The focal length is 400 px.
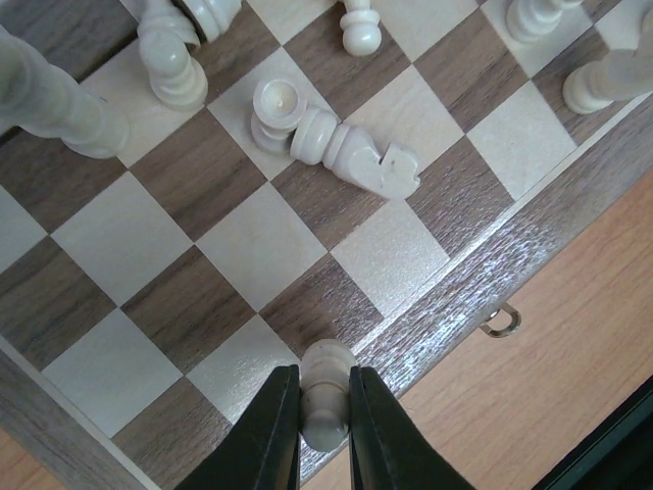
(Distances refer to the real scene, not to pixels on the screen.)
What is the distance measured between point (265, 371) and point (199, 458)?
0.04 m

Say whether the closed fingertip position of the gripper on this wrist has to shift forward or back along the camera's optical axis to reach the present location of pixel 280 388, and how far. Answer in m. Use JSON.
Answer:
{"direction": "back", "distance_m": 0.017}

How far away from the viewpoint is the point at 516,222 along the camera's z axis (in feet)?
0.46

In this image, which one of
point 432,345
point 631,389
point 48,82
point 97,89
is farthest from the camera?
point 631,389

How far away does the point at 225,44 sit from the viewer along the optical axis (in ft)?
0.40

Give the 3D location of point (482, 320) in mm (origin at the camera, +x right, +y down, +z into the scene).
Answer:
(56, 26, 141)

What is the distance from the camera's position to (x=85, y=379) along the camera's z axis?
123 millimetres

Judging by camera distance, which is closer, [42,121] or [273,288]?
[42,121]

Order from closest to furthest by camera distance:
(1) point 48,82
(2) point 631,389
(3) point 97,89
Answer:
(1) point 48,82
(3) point 97,89
(2) point 631,389

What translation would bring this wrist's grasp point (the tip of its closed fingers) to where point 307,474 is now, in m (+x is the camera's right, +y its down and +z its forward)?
(-0.006, 0.043, 0.040)

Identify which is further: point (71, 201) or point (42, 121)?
point (71, 201)

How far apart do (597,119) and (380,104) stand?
8.0cm

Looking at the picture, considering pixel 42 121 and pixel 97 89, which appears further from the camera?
pixel 97 89

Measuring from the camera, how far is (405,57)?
0.13 metres

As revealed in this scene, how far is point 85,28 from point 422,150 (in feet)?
0.36

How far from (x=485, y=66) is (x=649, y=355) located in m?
0.15

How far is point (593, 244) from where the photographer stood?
17.1 centimetres

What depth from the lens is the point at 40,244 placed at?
0.12 meters

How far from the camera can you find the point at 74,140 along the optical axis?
0.10m

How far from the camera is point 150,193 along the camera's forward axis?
122 mm

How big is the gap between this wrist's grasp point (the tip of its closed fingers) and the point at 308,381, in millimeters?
6

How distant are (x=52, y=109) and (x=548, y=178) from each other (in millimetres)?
148

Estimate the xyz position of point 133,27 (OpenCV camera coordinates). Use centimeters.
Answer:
(-5.7, -6.6, 11.8)

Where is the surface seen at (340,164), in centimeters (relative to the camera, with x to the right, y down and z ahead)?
(0.5, -2.3, 11.3)

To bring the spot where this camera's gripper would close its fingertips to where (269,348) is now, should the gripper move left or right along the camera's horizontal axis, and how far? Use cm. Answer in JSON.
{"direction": "left", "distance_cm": 1.8}

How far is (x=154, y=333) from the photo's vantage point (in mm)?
125

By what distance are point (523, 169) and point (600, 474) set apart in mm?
170
